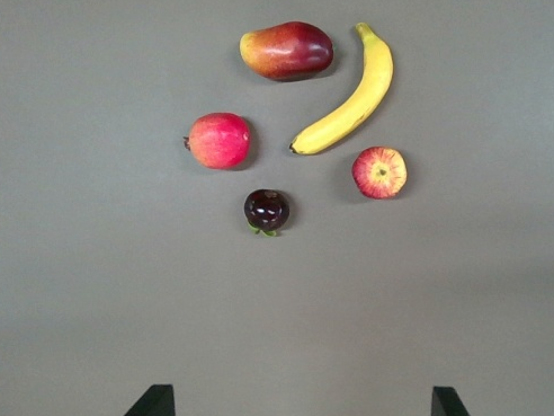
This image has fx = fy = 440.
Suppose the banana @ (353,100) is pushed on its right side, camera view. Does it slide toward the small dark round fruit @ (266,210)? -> Yes.
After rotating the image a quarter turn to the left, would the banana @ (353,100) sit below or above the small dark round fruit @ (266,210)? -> Above.
